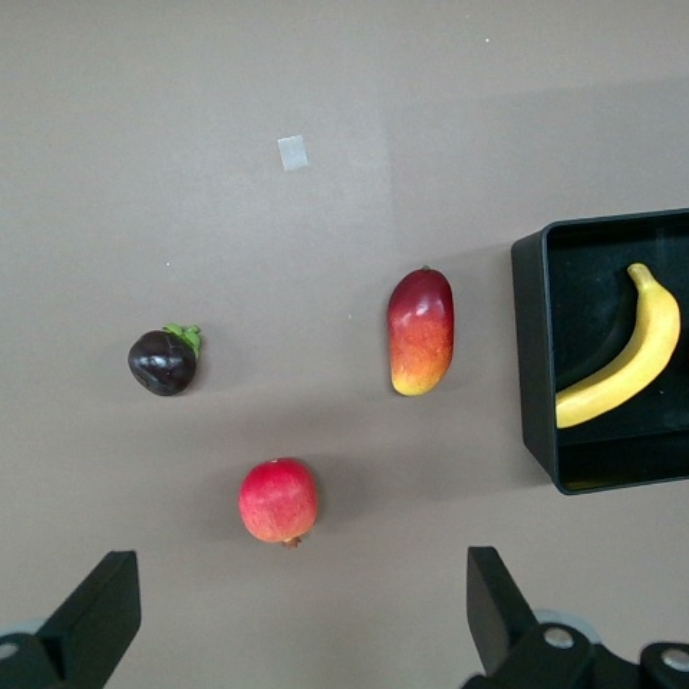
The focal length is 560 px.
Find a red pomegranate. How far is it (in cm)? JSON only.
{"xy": [279, 501], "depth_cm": 51.6}
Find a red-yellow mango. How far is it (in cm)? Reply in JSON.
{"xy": [421, 332], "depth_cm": 50.7}
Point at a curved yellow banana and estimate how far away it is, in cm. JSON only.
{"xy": [630, 359], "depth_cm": 54.9}
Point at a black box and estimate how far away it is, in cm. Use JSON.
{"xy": [536, 359], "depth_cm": 51.1}
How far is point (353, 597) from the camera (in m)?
0.600
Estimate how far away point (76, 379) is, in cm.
55.0
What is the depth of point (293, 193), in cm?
53.6
